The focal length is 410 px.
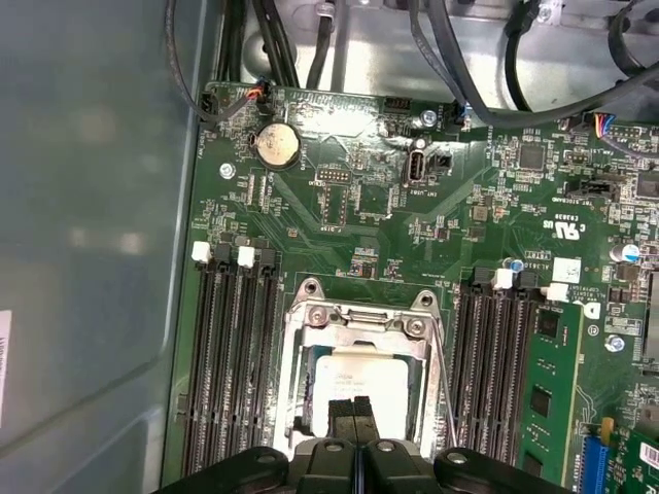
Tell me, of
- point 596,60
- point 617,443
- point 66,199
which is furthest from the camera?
point 596,60

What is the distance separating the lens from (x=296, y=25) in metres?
0.216

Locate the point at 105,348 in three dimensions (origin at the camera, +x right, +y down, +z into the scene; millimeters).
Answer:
(-77, 34, 140)

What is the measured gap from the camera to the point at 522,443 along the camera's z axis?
0.187m

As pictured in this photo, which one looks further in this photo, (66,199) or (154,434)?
(154,434)

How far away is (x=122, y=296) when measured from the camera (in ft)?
0.484

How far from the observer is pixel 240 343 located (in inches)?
7.68

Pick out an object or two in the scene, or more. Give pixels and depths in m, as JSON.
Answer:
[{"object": "silvery cpu", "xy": [360, 380], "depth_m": 0.188}, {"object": "metal cpu cover", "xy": [360, 312], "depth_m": 0.191}]

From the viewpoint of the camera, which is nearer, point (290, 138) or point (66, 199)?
point (66, 199)

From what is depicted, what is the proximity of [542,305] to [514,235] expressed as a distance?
35mm

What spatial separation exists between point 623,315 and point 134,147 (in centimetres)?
22.8

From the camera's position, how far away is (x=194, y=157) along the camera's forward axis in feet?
0.656

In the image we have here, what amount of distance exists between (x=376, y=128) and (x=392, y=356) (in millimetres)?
109

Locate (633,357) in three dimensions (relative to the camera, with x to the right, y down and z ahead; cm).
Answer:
(14.8, 5.1, 19.5)

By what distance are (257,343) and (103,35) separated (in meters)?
0.136

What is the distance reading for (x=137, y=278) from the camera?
158 mm

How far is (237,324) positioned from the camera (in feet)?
0.640

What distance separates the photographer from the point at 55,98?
0.336 ft
